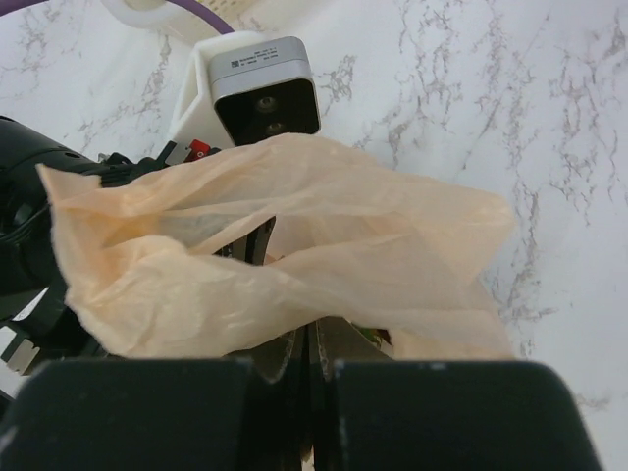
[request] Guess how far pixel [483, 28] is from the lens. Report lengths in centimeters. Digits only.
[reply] 38.6
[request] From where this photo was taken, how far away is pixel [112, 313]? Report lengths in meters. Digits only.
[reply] 0.098
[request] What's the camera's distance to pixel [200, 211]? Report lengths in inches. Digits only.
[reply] 4.6
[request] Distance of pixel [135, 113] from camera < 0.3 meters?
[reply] Nope
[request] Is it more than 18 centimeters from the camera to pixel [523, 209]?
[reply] Yep
